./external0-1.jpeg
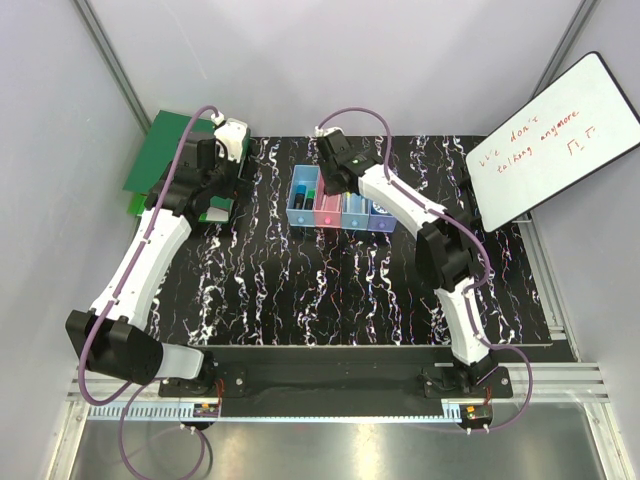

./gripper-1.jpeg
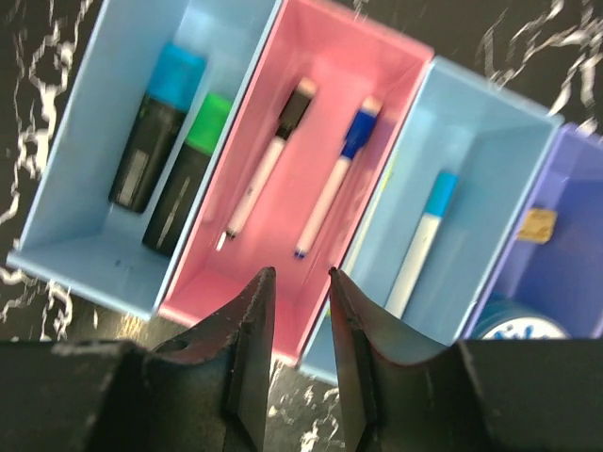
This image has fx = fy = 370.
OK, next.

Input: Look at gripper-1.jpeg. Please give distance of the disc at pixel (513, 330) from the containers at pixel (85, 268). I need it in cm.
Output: 23.0
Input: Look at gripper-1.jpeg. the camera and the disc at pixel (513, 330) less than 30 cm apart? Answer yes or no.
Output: Yes
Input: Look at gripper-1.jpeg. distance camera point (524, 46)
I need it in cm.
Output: 24.6
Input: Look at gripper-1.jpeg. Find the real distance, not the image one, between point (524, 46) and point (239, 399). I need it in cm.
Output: 28.4
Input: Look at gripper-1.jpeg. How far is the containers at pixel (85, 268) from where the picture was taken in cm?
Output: 19.3
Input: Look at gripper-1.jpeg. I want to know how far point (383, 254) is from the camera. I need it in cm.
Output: 25.7
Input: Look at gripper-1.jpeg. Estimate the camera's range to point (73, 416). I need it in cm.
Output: 3.0
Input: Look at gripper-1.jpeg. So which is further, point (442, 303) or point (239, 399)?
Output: point (442, 303)
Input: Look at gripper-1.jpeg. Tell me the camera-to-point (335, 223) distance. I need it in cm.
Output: 22.9
